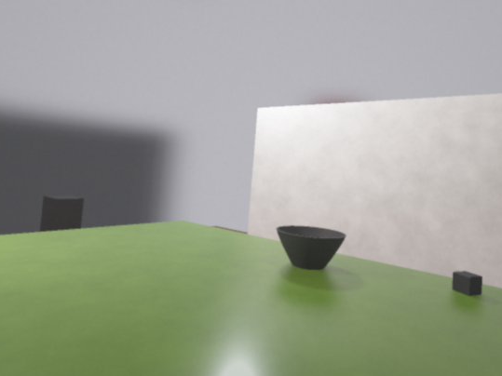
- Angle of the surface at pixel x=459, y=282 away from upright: 0 deg
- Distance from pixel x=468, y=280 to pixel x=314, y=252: 0.25 m
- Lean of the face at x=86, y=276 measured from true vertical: 90 deg
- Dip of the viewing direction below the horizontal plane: 2 deg
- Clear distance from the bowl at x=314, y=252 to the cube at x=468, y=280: 0.18 m
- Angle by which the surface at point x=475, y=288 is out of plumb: 0 deg
